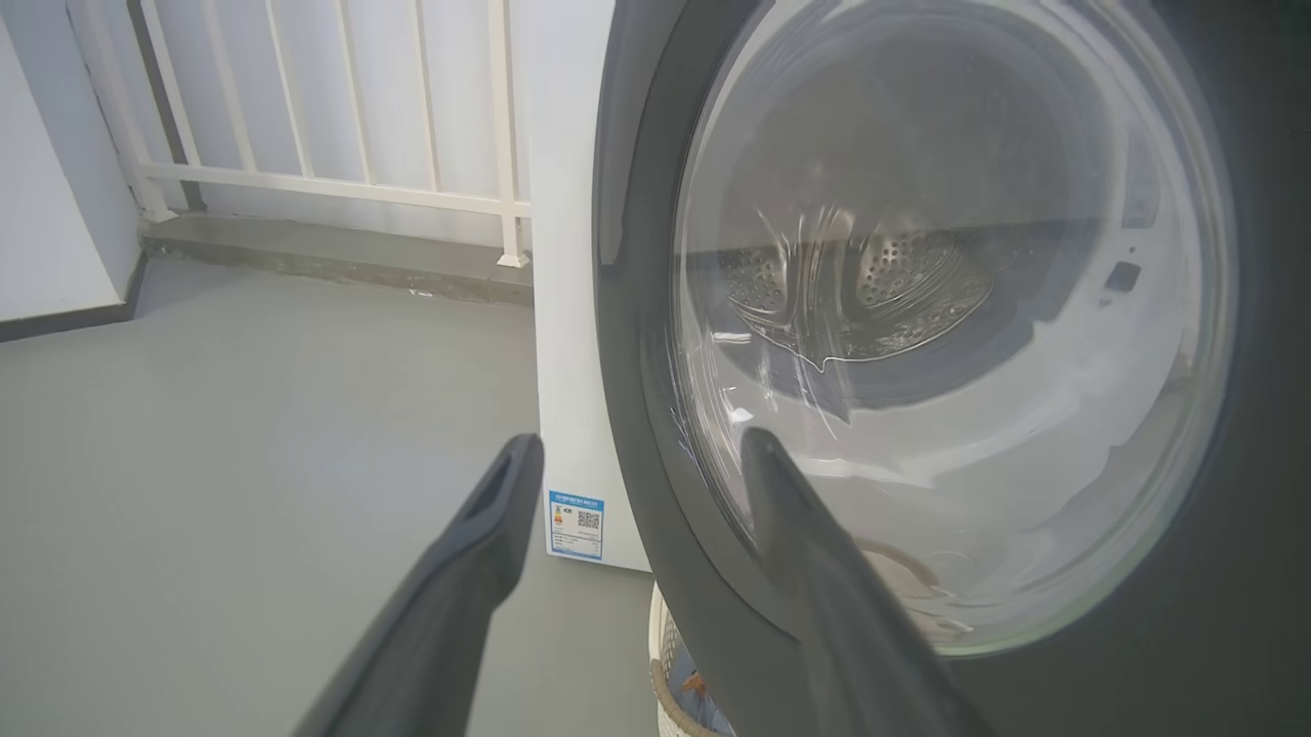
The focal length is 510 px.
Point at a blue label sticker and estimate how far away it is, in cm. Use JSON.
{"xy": [576, 513], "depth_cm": 60.3}
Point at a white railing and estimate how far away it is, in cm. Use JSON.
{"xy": [457, 203], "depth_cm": 108.5}
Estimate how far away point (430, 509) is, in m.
0.686
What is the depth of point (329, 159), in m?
1.070
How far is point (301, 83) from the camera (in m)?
0.992
